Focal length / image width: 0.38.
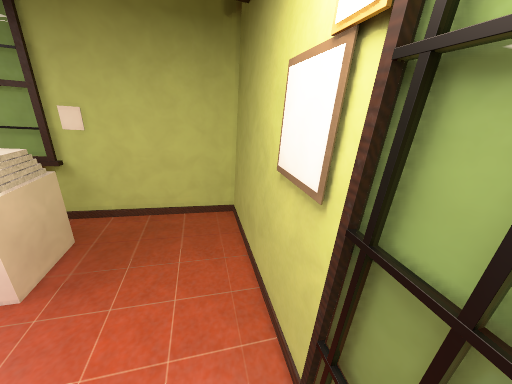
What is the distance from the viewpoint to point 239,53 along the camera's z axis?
3.040 m

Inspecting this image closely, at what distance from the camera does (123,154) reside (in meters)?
3.135

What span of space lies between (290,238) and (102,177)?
312.6 centimetres

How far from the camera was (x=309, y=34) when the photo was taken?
3.880 feet

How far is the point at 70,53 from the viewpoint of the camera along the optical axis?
258.1cm

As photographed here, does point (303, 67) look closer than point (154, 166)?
Yes

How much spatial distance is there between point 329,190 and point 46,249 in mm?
2919

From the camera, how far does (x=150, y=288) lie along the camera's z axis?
2141 mm

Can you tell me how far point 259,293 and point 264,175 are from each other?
1.230m

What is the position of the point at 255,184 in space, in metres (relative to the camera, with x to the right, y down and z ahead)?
(-0.006, -0.086, 2.388)

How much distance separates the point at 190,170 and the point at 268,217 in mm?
2020

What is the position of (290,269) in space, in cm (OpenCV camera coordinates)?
(25.0, 56.2, 151.5)

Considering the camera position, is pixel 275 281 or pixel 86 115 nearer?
pixel 275 281

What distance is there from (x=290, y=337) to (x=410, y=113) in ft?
5.339

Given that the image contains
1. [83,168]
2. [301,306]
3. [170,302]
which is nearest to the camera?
[301,306]

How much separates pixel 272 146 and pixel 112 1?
9.008 ft

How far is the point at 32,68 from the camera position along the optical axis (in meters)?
2.544

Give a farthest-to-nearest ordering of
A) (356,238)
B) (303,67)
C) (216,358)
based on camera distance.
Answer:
(216,358), (303,67), (356,238)

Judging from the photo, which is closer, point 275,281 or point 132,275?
point 275,281

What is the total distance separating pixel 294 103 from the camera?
129.3 cm

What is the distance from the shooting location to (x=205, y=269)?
2.449 metres

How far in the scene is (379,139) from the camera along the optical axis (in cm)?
70.3

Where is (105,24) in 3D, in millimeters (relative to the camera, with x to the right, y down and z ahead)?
(-1848, -2056, 2566)
